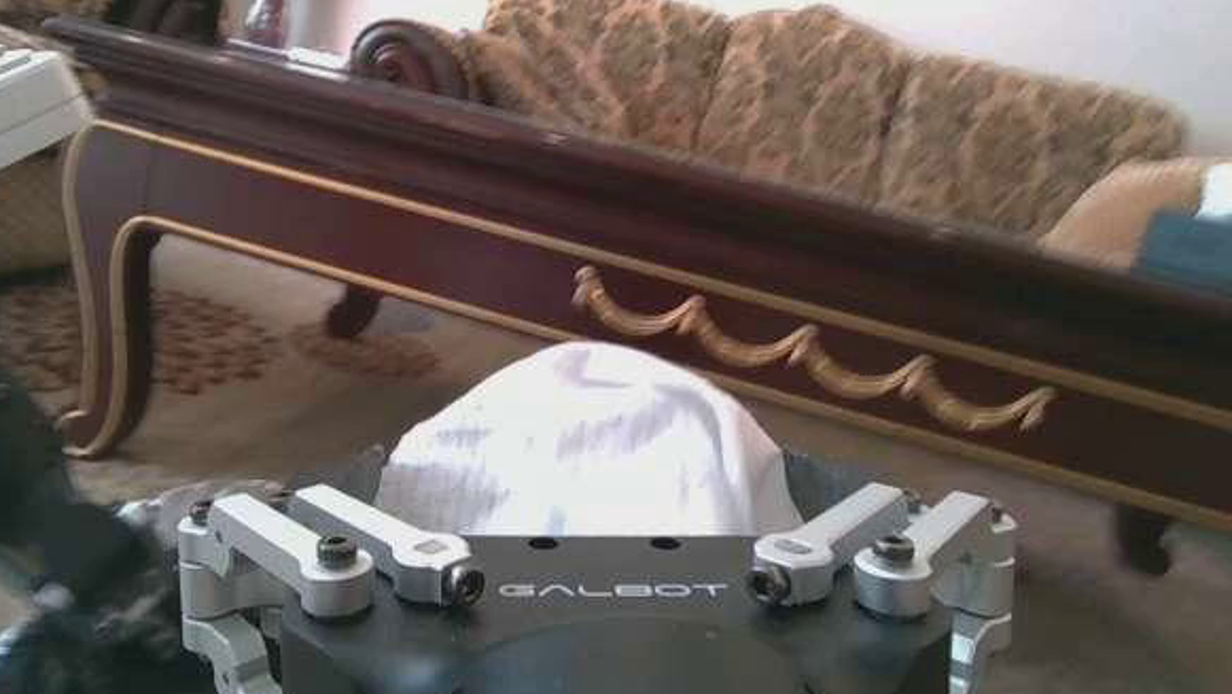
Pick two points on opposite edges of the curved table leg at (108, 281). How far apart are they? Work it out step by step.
Real size ≈ 38.2 cm
Opposite edges: (104, 453), (113, 135)
Size in pixels = √((113 − 104)² + (453 − 135)²) = 318 px
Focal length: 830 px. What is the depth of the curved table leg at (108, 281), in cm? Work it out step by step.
Depth = focal length × real size / size in pixels = 830 × 38.2 / 318 = 99.7 cm
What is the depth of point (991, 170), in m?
2.306
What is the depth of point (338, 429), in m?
1.246
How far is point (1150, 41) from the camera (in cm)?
249.2
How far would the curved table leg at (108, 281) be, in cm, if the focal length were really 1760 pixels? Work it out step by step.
Depth = focal length × real size / size in pixels = 1760 × 38.2 / 318 = 211.4 cm
